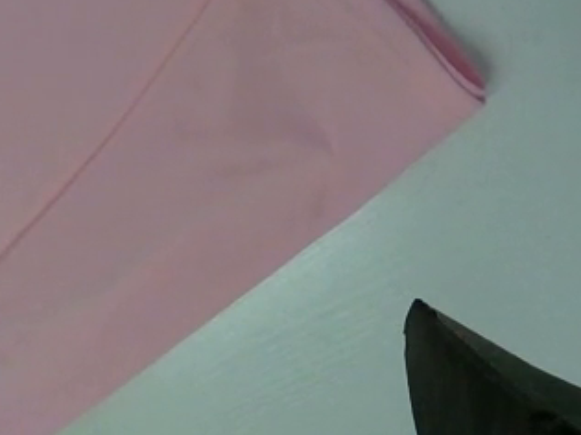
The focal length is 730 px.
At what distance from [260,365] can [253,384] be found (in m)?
0.014

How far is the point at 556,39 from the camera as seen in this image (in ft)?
0.973

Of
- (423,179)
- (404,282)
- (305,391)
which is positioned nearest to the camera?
(423,179)

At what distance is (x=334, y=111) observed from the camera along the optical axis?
1.042 ft

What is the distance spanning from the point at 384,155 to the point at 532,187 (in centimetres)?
6.5

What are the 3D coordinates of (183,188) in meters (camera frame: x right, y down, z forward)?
(-0.051, -0.014, 0.342)

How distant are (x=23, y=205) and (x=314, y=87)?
15.8cm

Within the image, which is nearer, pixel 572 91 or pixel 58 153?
pixel 572 91

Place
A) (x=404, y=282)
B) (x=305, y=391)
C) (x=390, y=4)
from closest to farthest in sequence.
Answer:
(x=390, y=4) < (x=404, y=282) < (x=305, y=391)

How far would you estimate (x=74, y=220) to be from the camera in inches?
14.00

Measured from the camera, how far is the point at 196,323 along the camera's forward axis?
1.237ft

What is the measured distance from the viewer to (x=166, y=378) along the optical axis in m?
0.397

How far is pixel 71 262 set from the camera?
36.7 cm

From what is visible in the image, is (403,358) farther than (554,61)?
Yes

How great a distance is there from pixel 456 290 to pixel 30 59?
0.225m

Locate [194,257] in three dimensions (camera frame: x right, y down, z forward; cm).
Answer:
(-4.8, 2.0, 35.9)

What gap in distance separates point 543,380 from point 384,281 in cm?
25.0

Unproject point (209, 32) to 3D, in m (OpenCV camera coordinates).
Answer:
(-0.035, -0.078, 0.307)

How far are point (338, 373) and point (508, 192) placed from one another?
128mm

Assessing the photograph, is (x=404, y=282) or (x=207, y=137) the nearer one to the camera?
(x=207, y=137)

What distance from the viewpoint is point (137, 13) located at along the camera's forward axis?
1.003 feet

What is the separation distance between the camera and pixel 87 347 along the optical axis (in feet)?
1.286

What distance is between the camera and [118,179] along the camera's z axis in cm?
34.3
